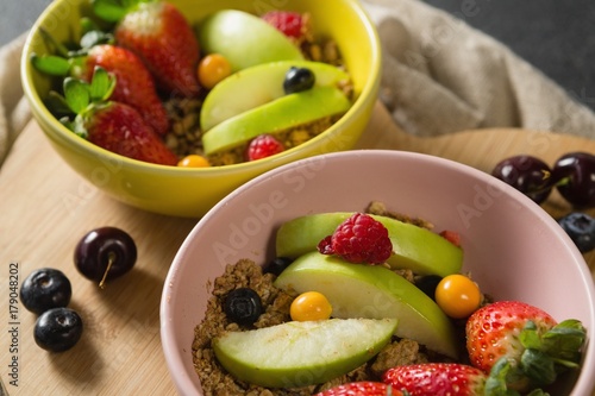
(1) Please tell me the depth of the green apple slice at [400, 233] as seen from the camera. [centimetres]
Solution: Depth: 41.6 centimetres.
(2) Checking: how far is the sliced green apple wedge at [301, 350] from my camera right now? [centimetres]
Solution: 38.7 centimetres from the camera.
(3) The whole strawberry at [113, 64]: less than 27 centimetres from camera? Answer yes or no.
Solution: No
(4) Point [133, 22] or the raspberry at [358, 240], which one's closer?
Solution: The raspberry at [358, 240] is the nearer one.
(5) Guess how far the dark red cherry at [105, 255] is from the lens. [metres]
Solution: Around 0.439 metres.
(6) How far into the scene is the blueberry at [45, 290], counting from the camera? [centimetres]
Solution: The depth is 43.0 centimetres.
